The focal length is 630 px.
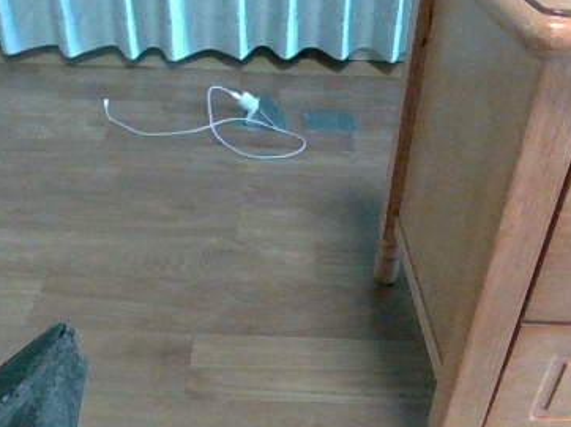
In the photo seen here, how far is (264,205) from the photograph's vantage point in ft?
3.719

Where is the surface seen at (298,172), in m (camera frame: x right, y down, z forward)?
(0.026, -0.080, 1.241)

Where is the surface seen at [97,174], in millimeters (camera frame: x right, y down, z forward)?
(-361, -75, 1198)

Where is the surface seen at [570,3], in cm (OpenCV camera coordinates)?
(17.1, -12.6, 38.0)

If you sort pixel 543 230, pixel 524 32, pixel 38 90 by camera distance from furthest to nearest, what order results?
pixel 38 90 → pixel 543 230 → pixel 524 32

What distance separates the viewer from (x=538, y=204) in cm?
44.2

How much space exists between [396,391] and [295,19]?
3.692ft

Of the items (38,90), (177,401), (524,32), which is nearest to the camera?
(524,32)

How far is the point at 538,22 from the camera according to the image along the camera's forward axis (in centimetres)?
36.9

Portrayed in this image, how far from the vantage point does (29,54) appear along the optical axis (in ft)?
5.623

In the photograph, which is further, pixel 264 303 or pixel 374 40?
pixel 374 40

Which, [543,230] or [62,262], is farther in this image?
[62,262]

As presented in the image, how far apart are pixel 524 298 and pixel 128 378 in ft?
1.657

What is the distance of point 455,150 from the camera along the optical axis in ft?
1.940

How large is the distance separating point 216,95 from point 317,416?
3.214ft

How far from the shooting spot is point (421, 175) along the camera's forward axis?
0.739 m

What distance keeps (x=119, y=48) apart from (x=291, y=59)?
469 millimetres

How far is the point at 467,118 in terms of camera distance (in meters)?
0.551

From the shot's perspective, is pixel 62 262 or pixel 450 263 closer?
pixel 450 263

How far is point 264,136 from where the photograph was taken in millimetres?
1367

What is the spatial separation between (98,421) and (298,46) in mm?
1223

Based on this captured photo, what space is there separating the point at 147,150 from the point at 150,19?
20.51 inches

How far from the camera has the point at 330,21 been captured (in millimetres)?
1657
